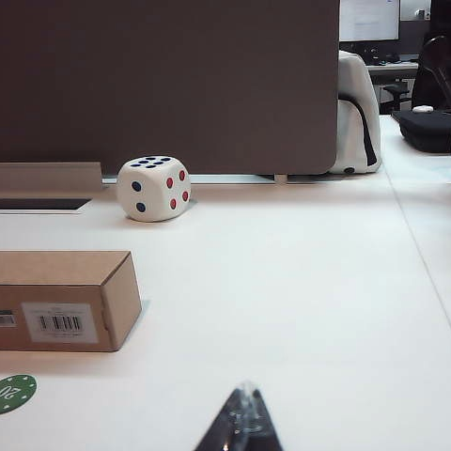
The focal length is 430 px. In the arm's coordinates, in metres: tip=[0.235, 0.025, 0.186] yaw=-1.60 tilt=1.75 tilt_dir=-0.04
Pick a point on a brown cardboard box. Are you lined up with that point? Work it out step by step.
Brown cardboard box: at (46, 300)
Where the gripper would land if lowered straight down: below the image
Offset right in the image ≈ -0.198 m
Offset up in the image ≈ 0.229 m
Image right, in the arm's axes = (cos(yaw), sin(yaw)) = (cos(-1.60), sin(-1.60)) = (-0.029, -1.000)
Image up, in the arm's axes = (-sin(yaw), cos(yaw)) = (1.000, -0.029)
Move = offset right × image right + offset up × image up = -0.198 × (-0.029, -1.000) + 0.229 × (1.000, -0.029) = (0.235, 0.191) m
Goal = tip + move = (0.235, 0.025) + (0.235, 0.191) = (0.470, 0.216) m
Distance to move = √(0.235² + 0.191²) = 0.303 m
Lined up (within 0.02 m)? 0.303 ≥ 0.02, so no
